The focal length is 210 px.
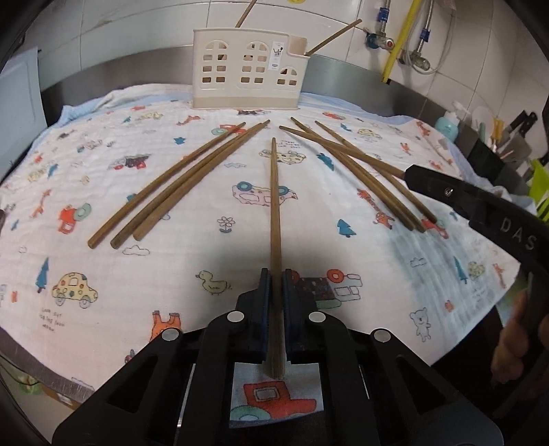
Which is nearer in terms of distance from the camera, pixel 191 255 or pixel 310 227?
pixel 191 255

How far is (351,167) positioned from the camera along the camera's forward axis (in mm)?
231

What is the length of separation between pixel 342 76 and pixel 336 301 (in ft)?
1.64

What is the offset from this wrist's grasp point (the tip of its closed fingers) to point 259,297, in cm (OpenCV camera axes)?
(-0.8, 0.0, -3.6)

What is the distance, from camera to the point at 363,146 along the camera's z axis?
29.1 centimetres

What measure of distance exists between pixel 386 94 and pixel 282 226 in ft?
1.76

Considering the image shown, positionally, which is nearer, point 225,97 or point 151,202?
point 151,202

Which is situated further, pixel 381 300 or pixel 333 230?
pixel 333 230

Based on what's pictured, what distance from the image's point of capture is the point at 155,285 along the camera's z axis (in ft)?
0.36

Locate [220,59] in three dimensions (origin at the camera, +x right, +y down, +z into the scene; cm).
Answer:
(-8.6, -24.5, 24.2)

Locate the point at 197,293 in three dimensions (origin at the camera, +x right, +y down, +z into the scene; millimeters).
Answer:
(-47, 42, 114)

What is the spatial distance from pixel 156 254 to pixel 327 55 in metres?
0.53

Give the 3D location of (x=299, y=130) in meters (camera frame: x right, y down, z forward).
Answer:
(0.029, -0.121, 0.262)

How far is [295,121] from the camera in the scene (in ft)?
0.97

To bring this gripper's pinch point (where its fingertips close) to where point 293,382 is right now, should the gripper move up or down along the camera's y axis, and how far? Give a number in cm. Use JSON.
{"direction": "down", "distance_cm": 4.9}

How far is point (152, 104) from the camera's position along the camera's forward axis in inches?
12.08

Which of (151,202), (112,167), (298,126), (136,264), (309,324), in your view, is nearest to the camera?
(309,324)

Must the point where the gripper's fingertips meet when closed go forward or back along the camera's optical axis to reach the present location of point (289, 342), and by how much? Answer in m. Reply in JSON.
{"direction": "back", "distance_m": 0.062}

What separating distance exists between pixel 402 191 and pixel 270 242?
18.2 cm

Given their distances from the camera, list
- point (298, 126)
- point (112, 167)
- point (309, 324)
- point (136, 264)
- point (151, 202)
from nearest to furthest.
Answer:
1. point (309, 324)
2. point (136, 264)
3. point (151, 202)
4. point (112, 167)
5. point (298, 126)

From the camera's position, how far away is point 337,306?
0.12 metres

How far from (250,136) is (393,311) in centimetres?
23.7

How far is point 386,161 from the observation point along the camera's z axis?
0.27 meters

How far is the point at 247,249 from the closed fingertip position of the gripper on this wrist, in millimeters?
28

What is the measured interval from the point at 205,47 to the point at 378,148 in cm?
31.3

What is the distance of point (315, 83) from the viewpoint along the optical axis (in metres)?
0.41

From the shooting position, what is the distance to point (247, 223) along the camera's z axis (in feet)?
0.51
